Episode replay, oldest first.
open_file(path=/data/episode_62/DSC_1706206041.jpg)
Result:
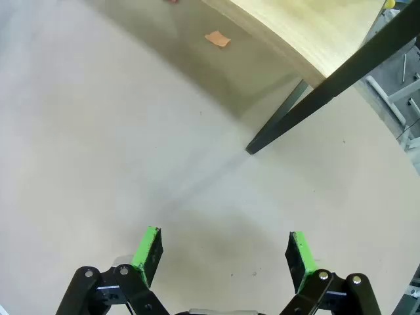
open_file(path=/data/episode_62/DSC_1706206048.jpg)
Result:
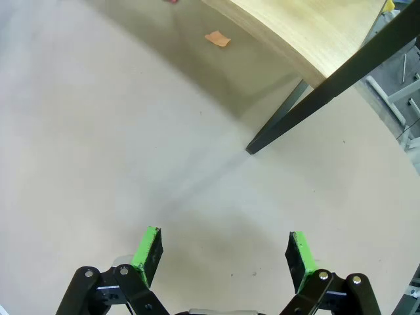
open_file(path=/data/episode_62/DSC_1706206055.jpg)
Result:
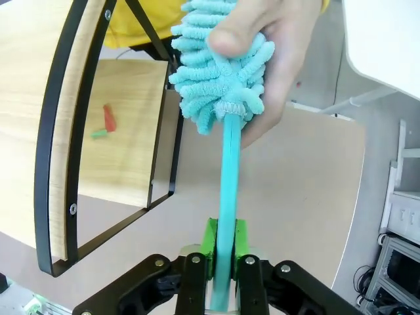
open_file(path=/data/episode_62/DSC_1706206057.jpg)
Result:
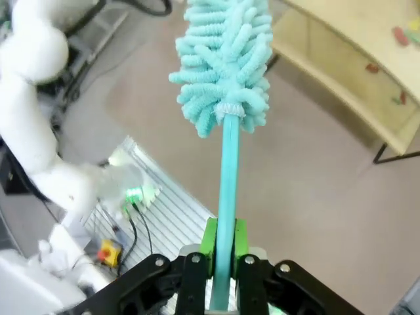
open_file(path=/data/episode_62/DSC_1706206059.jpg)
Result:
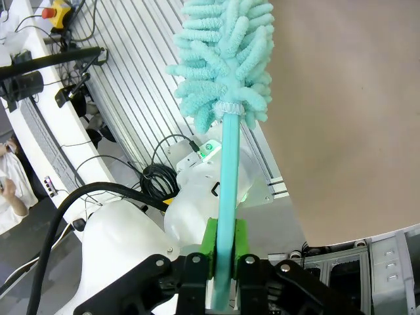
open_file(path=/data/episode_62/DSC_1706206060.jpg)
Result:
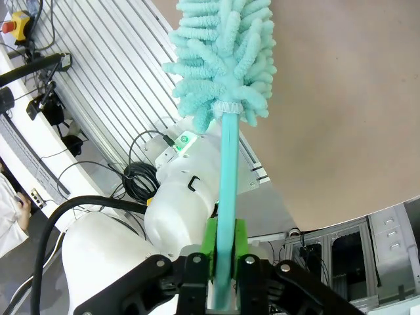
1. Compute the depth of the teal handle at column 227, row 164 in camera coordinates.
13.4 cm
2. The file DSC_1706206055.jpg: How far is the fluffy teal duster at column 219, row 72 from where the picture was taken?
13.6 cm
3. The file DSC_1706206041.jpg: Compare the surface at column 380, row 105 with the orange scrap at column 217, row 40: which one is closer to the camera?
the orange scrap at column 217, row 40
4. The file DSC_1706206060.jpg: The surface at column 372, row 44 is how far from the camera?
22.7 cm
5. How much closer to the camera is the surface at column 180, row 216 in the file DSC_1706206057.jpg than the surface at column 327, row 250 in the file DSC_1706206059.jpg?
61.5 cm
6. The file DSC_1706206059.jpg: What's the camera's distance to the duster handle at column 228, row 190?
13.2 cm
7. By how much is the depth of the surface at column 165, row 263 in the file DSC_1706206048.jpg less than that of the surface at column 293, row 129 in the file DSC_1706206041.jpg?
4.3 cm
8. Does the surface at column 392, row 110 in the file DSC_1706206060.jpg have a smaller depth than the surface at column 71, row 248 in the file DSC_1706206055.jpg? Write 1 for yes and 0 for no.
0
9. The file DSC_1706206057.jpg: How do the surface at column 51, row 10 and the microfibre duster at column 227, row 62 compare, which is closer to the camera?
the microfibre duster at column 227, row 62
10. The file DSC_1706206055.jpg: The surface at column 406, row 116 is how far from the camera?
126.9 cm
